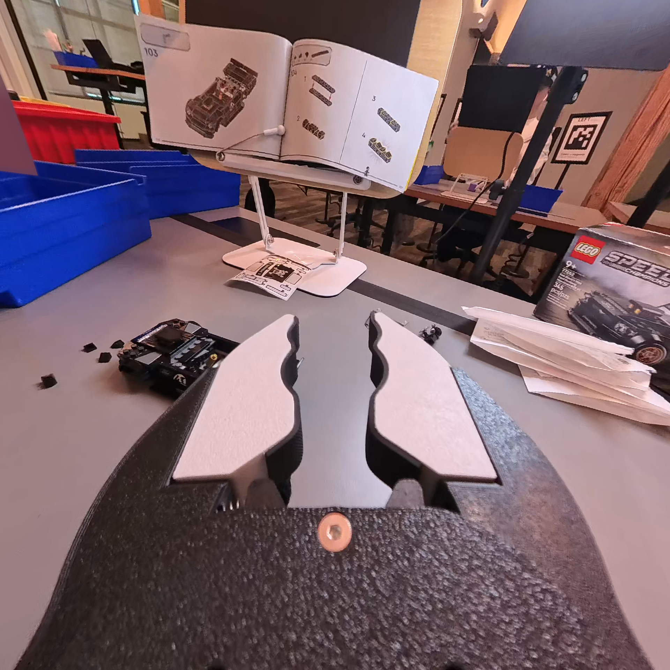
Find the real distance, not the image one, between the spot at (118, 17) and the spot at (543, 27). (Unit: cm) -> The segment joining the spot at (118, 17) and the spot at (543, 27) has a length of 749.0 centimeters.
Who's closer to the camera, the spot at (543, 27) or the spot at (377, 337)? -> In the depth comparison of the spot at (543, 27) and the spot at (377, 337), the closer one is the spot at (377, 337).
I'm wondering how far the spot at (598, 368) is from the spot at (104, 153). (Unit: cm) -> A straight line from the spot at (104, 153) to the spot at (598, 368) would be 98.3 centimeters long.
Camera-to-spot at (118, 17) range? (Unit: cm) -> In this image, the depth of the spot at (118, 17) is roughly 461.1 centimeters.
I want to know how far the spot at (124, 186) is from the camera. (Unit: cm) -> From the lens, the spot at (124, 186) is about 43.6 centimeters away.
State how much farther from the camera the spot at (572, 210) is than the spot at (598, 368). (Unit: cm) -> The depth of the spot at (572, 210) minus the depth of the spot at (598, 368) comes out to 128.0 centimeters.
